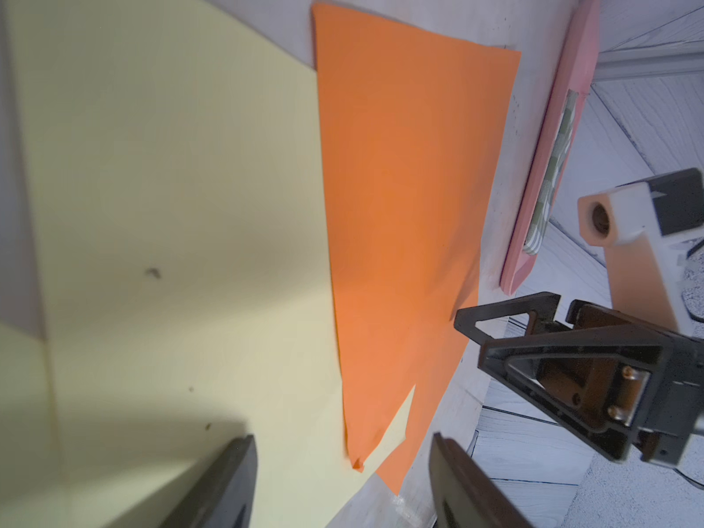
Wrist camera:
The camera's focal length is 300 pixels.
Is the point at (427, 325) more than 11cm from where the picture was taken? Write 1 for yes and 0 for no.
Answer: 1
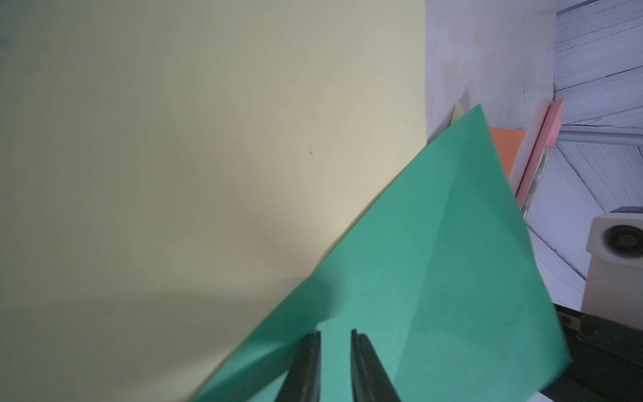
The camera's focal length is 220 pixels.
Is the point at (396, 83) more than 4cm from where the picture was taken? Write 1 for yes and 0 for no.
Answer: 1
